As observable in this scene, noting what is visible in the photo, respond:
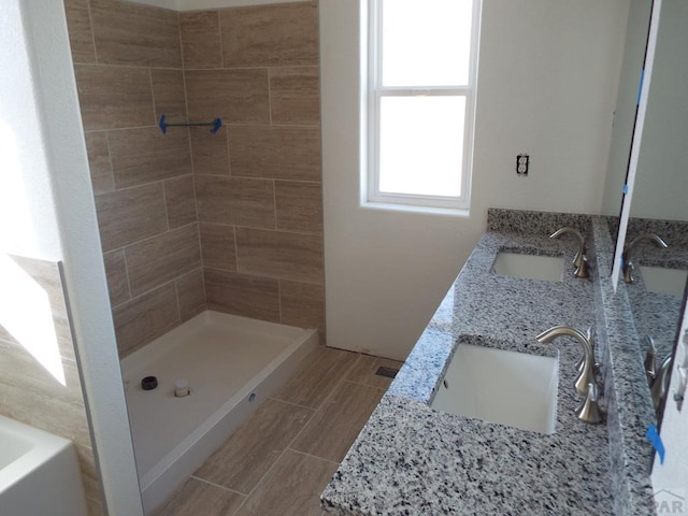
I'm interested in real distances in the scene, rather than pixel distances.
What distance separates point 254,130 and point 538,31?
5.32ft

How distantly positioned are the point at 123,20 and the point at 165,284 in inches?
58.8

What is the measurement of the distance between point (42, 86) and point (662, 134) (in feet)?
5.16

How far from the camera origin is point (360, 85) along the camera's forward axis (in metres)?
2.77

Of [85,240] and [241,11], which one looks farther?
[241,11]

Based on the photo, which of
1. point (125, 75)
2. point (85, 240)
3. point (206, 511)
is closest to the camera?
point (85, 240)

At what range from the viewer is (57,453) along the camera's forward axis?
1.68 m

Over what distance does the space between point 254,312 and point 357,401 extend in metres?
1.06

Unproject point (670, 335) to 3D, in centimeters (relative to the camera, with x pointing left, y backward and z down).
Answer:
(-56, -88, 13)

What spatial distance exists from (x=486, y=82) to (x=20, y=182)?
2012 millimetres

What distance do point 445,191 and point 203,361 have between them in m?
1.76

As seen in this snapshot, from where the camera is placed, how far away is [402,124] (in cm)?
289

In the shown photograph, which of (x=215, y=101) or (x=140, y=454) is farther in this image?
(x=215, y=101)

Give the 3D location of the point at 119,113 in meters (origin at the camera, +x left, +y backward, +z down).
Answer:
(1.20, -2.73, -0.77)

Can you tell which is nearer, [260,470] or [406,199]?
[260,470]

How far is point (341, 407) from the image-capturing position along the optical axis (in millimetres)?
2676

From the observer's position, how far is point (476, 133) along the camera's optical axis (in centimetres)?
256

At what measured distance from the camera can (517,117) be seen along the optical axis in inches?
97.1

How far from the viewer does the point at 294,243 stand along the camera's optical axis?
3172mm

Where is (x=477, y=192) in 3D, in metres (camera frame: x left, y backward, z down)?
(-0.69, -2.65, -0.34)

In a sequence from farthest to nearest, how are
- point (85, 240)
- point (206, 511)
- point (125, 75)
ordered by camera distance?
point (125, 75), point (206, 511), point (85, 240)

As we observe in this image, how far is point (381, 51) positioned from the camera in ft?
9.24

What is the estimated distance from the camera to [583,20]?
2.24 meters
